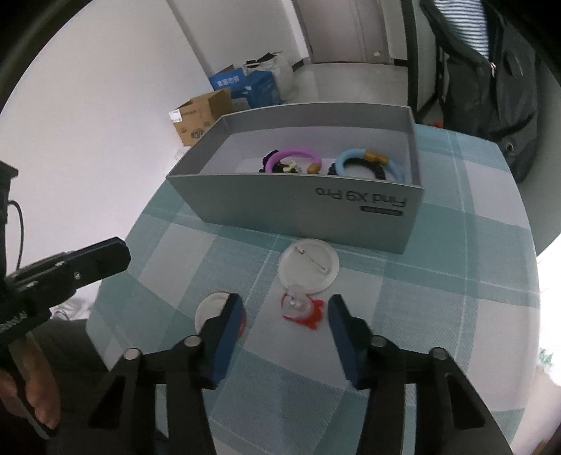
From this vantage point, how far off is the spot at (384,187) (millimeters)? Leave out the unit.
91

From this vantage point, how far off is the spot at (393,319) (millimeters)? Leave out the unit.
112

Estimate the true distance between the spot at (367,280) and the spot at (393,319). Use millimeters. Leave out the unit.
31

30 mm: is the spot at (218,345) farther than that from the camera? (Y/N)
Y

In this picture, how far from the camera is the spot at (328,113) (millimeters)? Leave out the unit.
157

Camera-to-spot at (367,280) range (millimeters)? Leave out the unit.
130

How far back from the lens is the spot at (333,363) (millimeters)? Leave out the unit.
109

